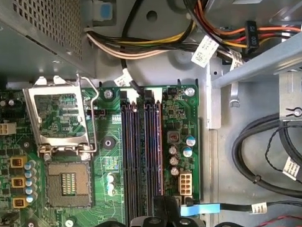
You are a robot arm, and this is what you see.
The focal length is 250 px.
How far should the jaws open to grab the empty CPU socket at (x=66, y=181)?
A. 3 centimeters
B. 4 centimeters
B
So how far is the ram at (x=152, y=156) from the empty CPU socket at (x=66, y=181)?
A. 17 centimeters
B. 36 centimeters
C. 4 centimeters
D. 8 centimeters
D
